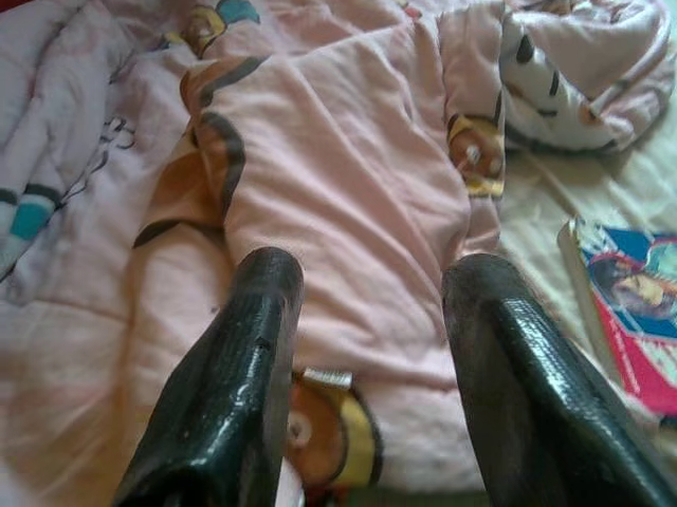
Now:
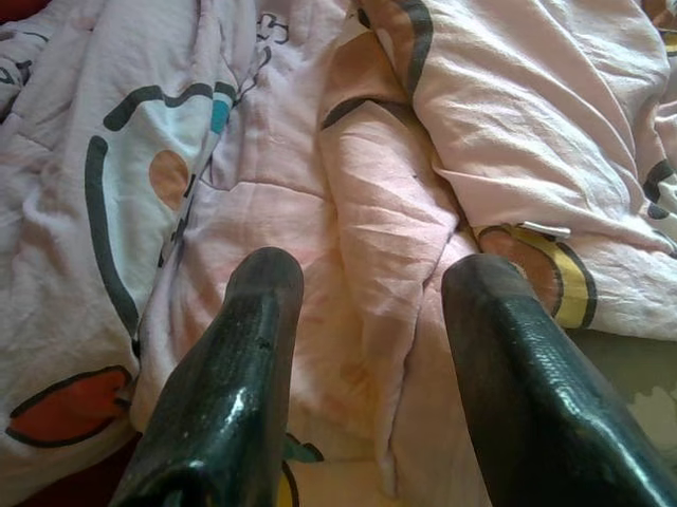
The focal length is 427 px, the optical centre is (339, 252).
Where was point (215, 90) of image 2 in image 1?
[26, 193]
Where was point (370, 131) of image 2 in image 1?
[178, 255]
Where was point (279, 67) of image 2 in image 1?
[112, 173]
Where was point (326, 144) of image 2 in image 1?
[137, 263]
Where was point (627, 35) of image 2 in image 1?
[434, 176]
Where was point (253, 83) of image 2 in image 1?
[82, 188]
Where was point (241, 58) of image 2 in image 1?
[74, 160]
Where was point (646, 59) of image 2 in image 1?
[450, 199]
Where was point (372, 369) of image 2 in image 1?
out of view
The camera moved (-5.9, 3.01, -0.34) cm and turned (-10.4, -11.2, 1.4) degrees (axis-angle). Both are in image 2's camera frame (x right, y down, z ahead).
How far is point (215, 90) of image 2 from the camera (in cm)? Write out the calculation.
Match in image 1: (26, 193)
Lens distortion: small
With the camera's turn undone = (26, 193) rotated by (10.4, 11.2, -1.4) degrees = (129, 129)
Disparity in x = 129 - 215 = -86 px
Pixels from centre = 129 - 339 = -210 px
Depth = (focal length * move right - pixels from centre * move ahead) / disparity = (427 * (-5.9) - (-210) * (-0.34)) / (-86) = (-2519.3 - 71.4) / (-86) = -2590.7 / (-86) = 30.1 cm
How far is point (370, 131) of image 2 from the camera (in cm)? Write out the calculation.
Match in image 1: (178, 255)
Lens distortion: small
With the camera's turn undone = (178, 255) rotated by (10.4, 11.2, -1.4) degrees = (266, 181)
Disparity in x = 266 - 370 = -104 px
Pixels from centre = 266 - 339 = -73 px
Depth = (focal length * move right - pixels from centre * move ahead) / disparity = (427 * (-5.9) - (-73) * (-0.34)) / (-104) = (-2519.3 - 24.82) / (-104) = -2544.12 / (-104) = 24.5 cm
